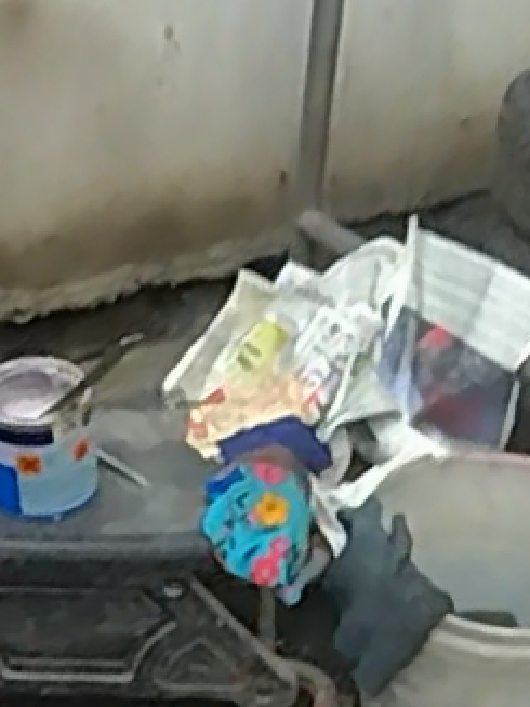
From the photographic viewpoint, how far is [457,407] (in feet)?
5.997

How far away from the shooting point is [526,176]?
188.9 centimetres

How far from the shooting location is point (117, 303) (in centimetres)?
215.1

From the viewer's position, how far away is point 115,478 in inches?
47.64

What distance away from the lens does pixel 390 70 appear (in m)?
2.273

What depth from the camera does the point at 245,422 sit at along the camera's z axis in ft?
4.248

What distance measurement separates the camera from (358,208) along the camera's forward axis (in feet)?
7.931

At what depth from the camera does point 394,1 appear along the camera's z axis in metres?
2.228

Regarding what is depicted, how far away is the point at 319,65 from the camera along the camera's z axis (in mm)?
2034

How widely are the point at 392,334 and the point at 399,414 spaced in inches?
5.63

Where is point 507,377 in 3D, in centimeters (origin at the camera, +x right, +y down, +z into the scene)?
(32.2, 3.1, 159.3)

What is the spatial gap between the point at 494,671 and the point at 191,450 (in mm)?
392

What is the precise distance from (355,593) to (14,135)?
45.07 inches

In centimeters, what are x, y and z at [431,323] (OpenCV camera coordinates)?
(23.8, -4.3, 173.0)

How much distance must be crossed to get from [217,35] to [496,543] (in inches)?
40.74

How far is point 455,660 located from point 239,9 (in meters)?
1.228

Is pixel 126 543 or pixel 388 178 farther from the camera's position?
pixel 388 178

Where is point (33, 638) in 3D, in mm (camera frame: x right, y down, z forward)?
(-229, 283, 1204)

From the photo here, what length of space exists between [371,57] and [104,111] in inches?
20.57

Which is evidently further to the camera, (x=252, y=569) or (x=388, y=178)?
(x=388, y=178)
